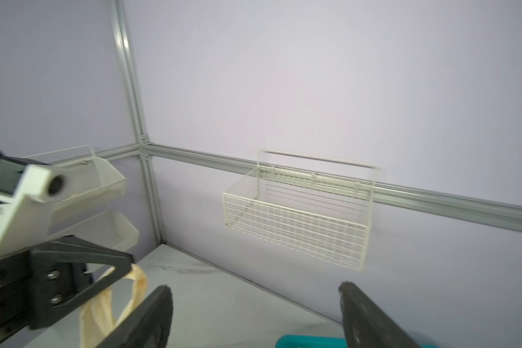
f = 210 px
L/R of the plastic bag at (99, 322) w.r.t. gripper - left
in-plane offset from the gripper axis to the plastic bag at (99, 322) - left: 15.2 centimeters, down: 12.7 centimeters
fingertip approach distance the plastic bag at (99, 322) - 6.1 centimeters
